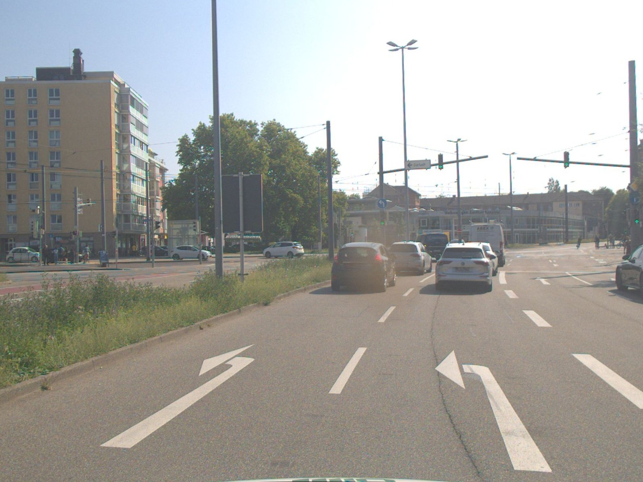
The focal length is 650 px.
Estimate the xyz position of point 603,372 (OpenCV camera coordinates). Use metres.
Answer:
(3.34, 1.49, 7.75)

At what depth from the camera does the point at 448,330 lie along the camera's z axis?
37.0 feet

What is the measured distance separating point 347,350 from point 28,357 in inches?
161

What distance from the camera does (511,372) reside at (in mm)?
7755

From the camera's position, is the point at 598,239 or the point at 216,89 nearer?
the point at 216,89

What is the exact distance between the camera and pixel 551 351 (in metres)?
9.23

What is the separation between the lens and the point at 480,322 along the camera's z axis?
12.3 meters

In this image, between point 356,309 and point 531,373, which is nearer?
point 531,373

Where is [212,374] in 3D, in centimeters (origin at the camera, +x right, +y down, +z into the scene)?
(-126, 146, 746)

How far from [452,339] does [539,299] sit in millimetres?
7920

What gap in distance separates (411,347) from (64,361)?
185 inches

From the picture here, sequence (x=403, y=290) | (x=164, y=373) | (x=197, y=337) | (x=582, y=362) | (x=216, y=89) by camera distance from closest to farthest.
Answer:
(x=164, y=373) → (x=582, y=362) → (x=197, y=337) → (x=216, y=89) → (x=403, y=290)

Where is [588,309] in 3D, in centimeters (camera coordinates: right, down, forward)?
(605, 147, 1484)

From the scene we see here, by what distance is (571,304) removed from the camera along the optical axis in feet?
52.3

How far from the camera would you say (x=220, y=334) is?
423 inches

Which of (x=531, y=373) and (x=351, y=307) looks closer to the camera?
(x=531, y=373)

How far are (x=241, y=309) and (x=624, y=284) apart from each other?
13.0 m

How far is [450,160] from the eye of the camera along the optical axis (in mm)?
37529

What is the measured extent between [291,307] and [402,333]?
4.44 metres

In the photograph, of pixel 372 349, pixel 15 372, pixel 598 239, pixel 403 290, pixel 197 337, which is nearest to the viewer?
pixel 15 372

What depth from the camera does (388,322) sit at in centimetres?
1225

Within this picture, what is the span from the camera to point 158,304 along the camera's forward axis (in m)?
12.0

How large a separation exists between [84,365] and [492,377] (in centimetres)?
473
